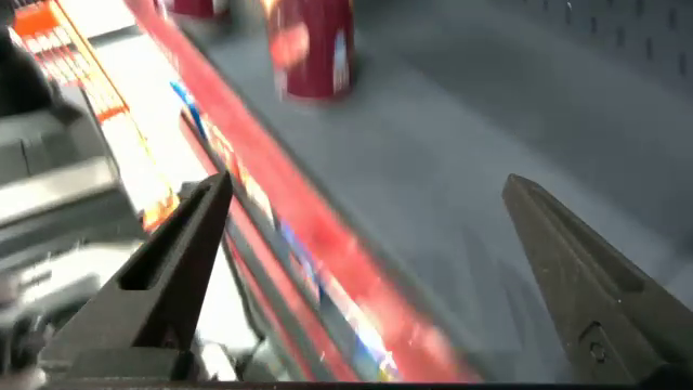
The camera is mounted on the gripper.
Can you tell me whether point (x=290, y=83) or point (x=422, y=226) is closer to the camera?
Point (x=422, y=226).

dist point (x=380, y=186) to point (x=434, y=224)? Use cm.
Approximately 4.3 cm.

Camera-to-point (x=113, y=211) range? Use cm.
Approximately 41.0 cm.

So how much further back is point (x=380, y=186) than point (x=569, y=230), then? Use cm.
Approximately 14.2 cm.

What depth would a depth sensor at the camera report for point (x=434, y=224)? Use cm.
Approximately 21.8 cm.

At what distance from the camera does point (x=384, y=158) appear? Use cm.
Approximately 24.9 cm.

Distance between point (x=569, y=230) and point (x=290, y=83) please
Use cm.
Approximately 22.6 cm.

